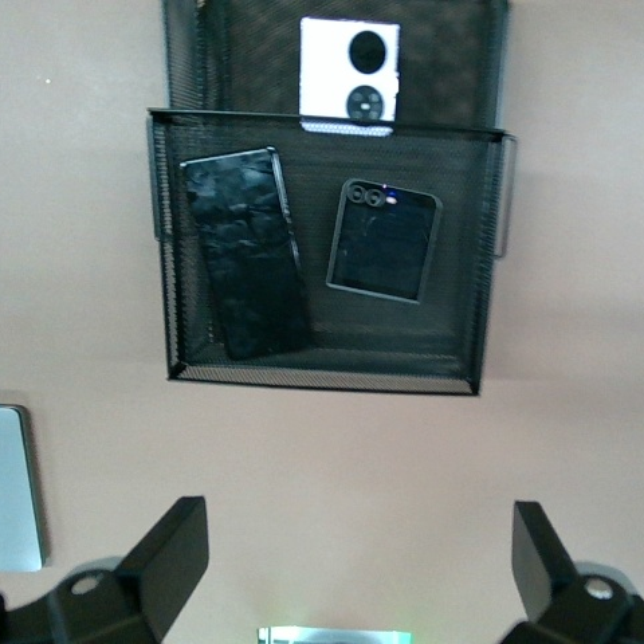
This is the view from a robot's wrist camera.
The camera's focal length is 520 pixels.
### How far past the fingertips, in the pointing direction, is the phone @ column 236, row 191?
~24.3 cm

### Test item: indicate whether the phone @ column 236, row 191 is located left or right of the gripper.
Left

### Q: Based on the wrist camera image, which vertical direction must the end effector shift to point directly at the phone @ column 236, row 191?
Up

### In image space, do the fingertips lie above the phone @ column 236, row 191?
No

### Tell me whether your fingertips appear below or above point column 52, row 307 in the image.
Below

